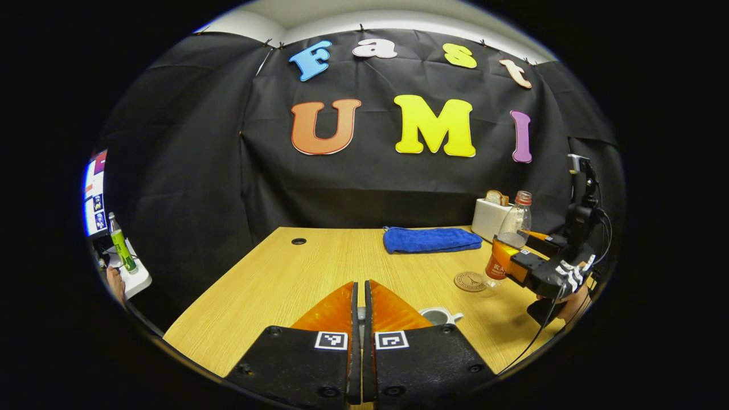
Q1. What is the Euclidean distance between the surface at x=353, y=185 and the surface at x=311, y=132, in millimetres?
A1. 308

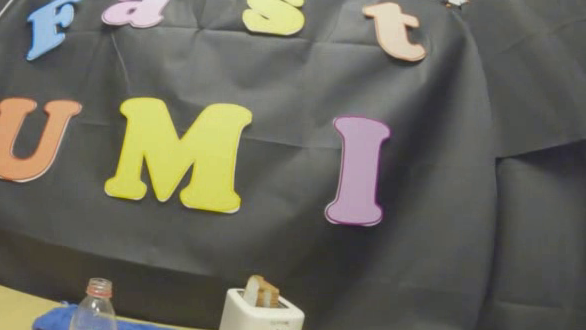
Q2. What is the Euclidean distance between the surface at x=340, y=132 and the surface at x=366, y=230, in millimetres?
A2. 282

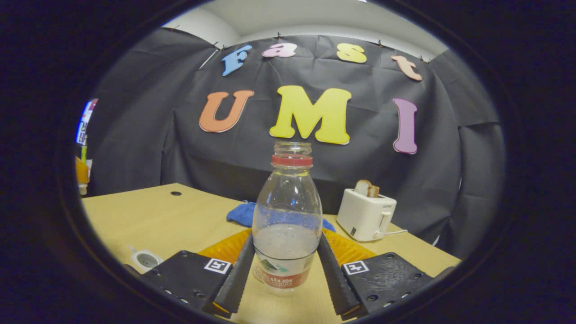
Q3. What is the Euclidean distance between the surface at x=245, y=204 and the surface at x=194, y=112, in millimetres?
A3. 770

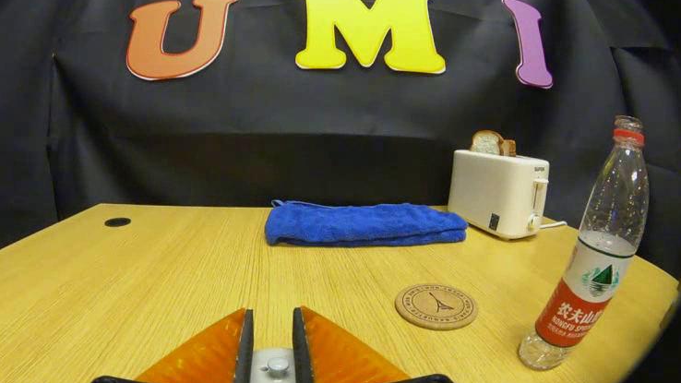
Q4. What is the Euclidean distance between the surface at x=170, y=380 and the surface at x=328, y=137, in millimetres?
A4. 566

